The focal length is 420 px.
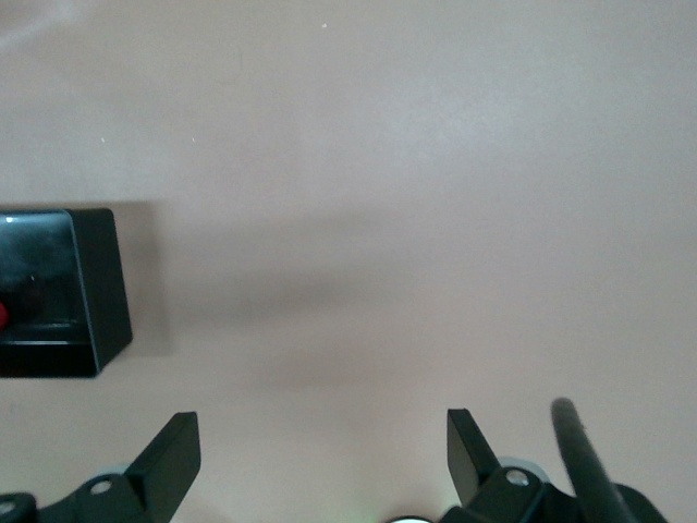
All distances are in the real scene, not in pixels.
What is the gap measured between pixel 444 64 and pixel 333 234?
0.28 metres

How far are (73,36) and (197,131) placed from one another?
0.709 ft

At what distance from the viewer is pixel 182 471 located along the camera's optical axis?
13.4 centimetres

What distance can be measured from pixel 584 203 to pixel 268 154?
451mm

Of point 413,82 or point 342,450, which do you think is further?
point 342,450

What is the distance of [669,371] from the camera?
0.63 m

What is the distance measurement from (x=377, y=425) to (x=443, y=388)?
12.7cm

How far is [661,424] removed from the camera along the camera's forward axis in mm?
648

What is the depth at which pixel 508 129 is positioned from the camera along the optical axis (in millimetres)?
571

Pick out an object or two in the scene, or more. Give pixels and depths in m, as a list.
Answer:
- box (65, 287): 0.657 m

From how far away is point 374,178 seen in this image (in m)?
0.60

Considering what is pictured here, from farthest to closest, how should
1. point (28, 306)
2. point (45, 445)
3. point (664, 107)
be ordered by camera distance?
point (45, 445)
point (28, 306)
point (664, 107)

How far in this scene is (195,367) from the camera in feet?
2.28

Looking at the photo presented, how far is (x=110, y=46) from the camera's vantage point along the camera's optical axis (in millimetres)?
590

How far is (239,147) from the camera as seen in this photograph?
0.61 metres

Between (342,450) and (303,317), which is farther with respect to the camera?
(342,450)

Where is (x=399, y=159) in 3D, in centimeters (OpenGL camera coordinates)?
(6.7, 14.5, -59.2)

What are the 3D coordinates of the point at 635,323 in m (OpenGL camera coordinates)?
(0.419, -0.088, -0.616)
